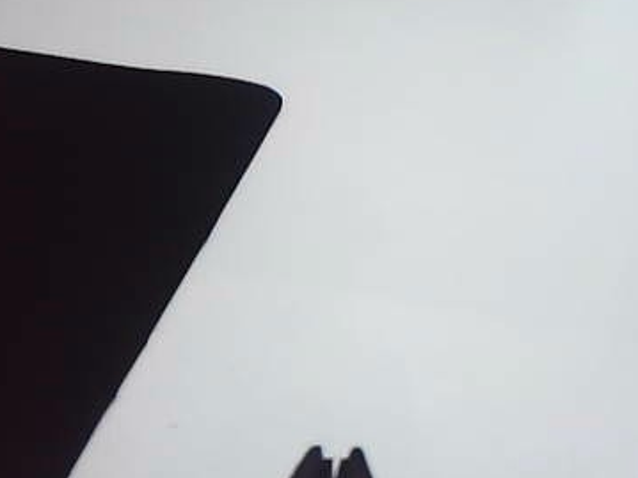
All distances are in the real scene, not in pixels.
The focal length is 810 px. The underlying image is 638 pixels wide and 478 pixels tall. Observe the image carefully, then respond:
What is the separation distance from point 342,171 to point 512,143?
88 mm

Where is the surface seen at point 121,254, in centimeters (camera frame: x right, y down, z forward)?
(-7.3, 0.5, 31.5)

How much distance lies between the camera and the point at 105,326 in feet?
0.944

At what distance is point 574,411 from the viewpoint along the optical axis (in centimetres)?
26.3

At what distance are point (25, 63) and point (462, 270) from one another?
0.255m

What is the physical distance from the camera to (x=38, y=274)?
12.10 inches

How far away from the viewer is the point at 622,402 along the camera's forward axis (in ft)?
0.873

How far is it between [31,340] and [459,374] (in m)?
0.142

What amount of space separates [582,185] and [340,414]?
16.8 centimetres

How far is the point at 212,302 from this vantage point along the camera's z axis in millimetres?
301

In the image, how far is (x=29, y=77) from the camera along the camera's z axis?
1.366 feet

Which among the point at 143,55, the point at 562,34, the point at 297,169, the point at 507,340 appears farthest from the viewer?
the point at 562,34

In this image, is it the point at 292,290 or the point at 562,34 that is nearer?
the point at 292,290

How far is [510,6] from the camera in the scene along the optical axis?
51.2cm

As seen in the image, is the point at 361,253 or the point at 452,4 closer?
the point at 361,253

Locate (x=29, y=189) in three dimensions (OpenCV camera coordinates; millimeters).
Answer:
(-117, -21, 346)

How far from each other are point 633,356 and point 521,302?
4.4 centimetres

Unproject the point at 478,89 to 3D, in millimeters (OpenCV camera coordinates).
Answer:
(86, -81, 426)

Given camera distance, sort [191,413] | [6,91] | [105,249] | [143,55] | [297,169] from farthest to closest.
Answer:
[143,55] → [6,91] → [297,169] → [105,249] → [191,413]

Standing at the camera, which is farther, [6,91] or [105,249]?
[6,91]

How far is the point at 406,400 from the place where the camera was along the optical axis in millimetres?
267

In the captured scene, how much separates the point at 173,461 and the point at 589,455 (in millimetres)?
126

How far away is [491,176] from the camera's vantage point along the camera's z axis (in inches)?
14.31
